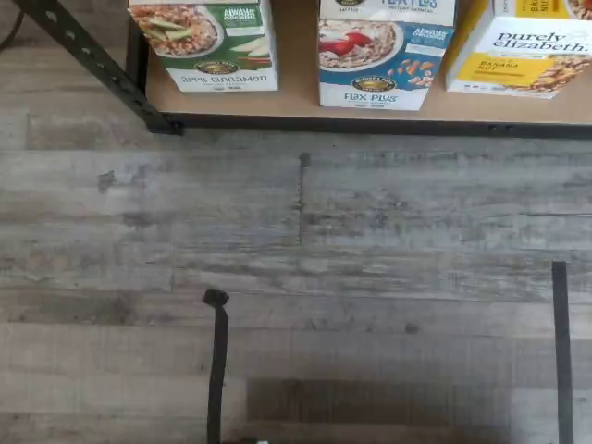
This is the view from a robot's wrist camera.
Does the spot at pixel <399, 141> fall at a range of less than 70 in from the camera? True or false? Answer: True
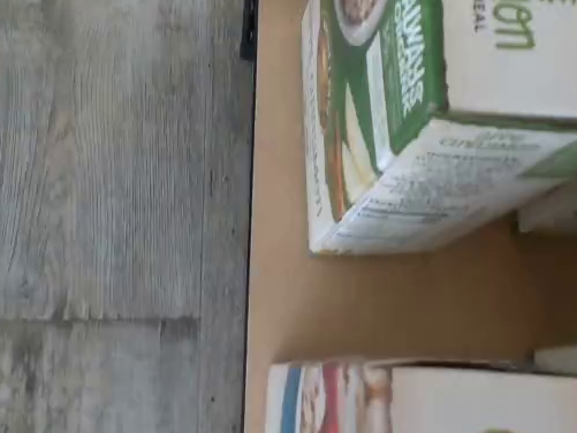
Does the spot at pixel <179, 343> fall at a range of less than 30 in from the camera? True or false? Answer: True
